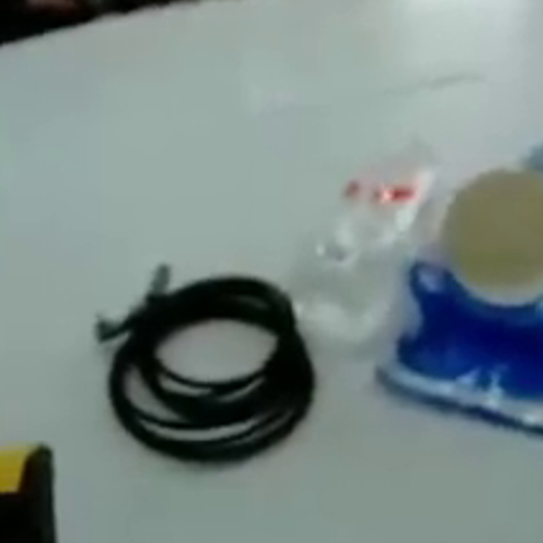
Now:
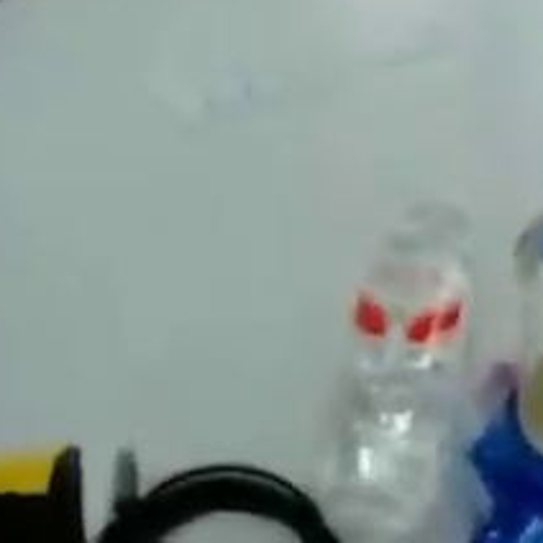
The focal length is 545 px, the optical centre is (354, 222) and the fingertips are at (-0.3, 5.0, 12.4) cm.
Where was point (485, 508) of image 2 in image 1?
[419, 325]
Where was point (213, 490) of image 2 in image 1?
[216, 304]
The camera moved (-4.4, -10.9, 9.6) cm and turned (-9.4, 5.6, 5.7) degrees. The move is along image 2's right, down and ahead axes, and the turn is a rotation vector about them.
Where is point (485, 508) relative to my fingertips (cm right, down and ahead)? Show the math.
Same point in image 1: (419, 325)
Lens distortion: too large to triangulate
Estimated depth ~ 18.9 cm
Right of the camera ~ 5.2 cm
Down from the camera ~ 11.3 cm
Offset = (right, down, depth) - fingertips = (5.2, 11.3, 18.9) - (-0.3, 5.0, 12.4) = (5.5, 6.3, 6.5) cm
If I closed now, would that point be between the fingertips? no
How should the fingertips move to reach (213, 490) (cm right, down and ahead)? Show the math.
Same point in image 1: (216, 304)
Lens distortion: too large to triangulate
Estimated depth ~ 20.1 cm
Right of the camera ~ -5.8 cm
Down from the camera ~ 11.1 cm
Offset = (right, down, depth) - fingertips = (-5.8, 11.1, 20.1) - (-0.3, 5.0, 12.4) = (-5.5, 6.1, 7.7) cm
If I closed now, would that point be between the fingertips? no
